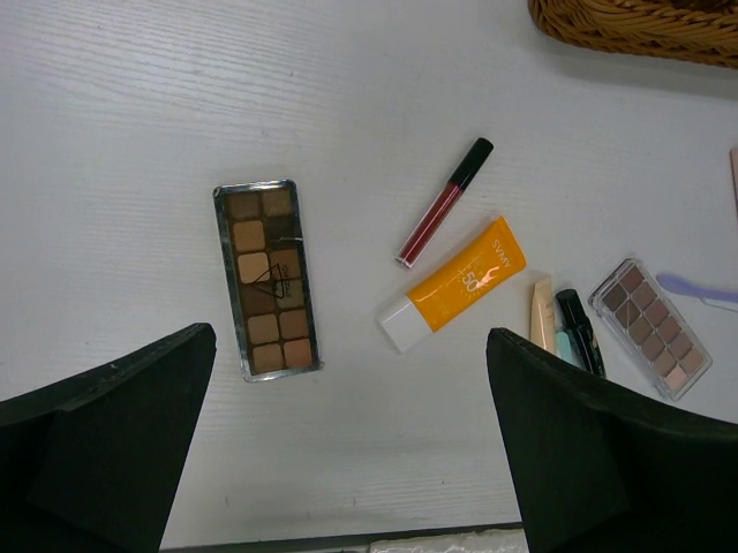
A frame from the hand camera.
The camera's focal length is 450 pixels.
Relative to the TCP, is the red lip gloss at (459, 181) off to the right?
Yes
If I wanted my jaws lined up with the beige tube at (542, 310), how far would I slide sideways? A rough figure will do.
14 cm to the right
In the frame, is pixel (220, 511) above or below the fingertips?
Below
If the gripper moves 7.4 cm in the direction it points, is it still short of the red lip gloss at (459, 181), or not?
Yes
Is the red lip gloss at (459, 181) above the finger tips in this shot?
Yes
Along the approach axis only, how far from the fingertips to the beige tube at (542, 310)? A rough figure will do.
Approx. 12 cm
